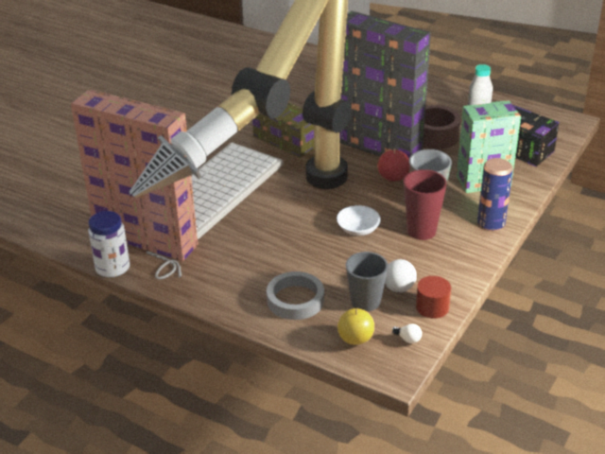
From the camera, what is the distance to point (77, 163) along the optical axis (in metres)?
2.092

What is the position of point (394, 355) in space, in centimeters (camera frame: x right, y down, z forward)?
(14.9, 20.8, 163.6)

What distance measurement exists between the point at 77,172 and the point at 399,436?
950mm

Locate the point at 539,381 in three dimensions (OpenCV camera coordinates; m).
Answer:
(0.580, 0.379, 2.473)

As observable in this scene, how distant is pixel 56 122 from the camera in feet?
7.284

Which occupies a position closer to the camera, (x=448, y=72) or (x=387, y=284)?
(x=387, y=284)

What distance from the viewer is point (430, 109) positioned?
215.2cm

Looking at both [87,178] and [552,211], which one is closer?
[87,178]

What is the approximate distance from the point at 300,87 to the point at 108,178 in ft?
2.205

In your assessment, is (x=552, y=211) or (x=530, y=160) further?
(x=552, y=211)

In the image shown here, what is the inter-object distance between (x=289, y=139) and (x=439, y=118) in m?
0.334

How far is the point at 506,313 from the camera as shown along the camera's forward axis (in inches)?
105.06

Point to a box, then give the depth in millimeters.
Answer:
(385, 84), 1983 millimeters

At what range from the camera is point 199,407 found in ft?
7.956

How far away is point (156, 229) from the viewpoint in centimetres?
181.5

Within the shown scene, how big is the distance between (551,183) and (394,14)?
221.2 centimetres

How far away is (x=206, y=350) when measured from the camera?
2.577 metres

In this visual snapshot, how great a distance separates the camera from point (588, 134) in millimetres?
2147
